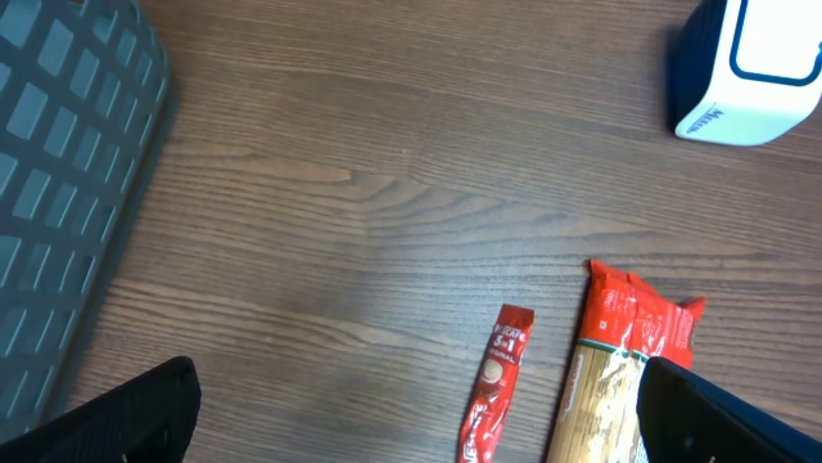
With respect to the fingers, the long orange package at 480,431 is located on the right.
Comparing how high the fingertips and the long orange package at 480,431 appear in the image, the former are higher.
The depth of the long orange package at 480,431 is 30.5 centimeters.
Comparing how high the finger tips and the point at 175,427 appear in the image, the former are higher.
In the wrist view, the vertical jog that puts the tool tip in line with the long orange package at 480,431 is 19.3 centimeters down.
